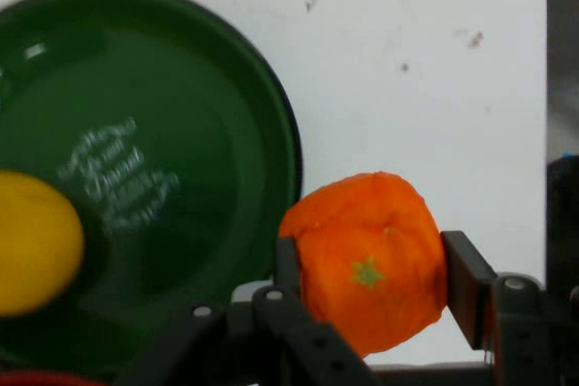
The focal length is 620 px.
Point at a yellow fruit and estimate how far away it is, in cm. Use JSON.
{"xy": [7, 242], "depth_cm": 30.6}
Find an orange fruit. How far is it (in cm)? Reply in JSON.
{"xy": [372, 257], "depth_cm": 18.0}
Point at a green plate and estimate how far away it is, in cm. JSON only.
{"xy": [197, 101], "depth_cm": 38.7}
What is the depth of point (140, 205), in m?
0.378
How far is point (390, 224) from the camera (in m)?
0.191
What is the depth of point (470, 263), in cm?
16.9
